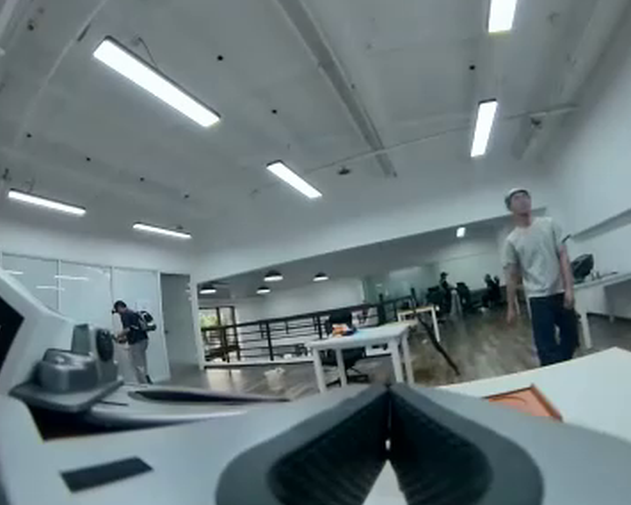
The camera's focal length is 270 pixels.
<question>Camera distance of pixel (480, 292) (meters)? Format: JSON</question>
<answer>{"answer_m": 4.85}</answer>
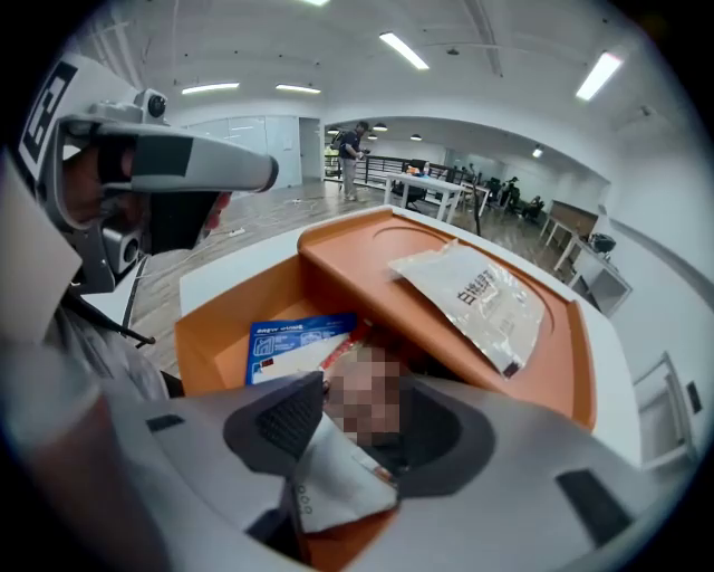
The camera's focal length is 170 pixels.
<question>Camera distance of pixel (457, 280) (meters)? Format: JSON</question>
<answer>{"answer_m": 0.10}</answer>
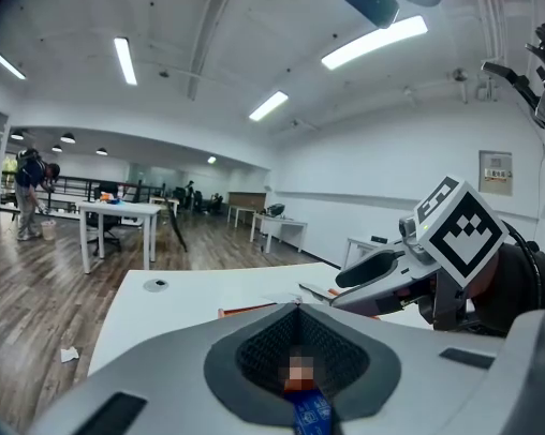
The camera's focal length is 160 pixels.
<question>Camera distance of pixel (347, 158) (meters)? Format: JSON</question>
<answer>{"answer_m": 2.76}</answer>
